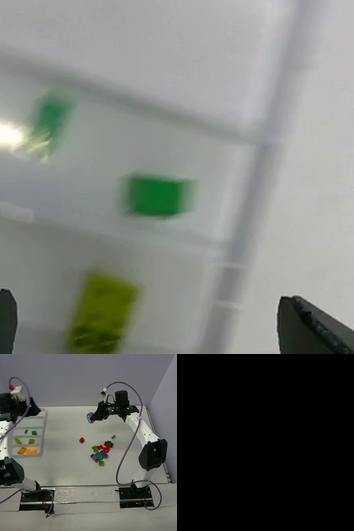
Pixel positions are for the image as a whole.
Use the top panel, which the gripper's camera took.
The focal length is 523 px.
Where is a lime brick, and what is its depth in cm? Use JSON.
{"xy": [103, 313], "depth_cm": 30.7}
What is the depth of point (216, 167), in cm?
34.0
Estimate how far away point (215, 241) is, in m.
0.348
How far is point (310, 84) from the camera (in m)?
0.358
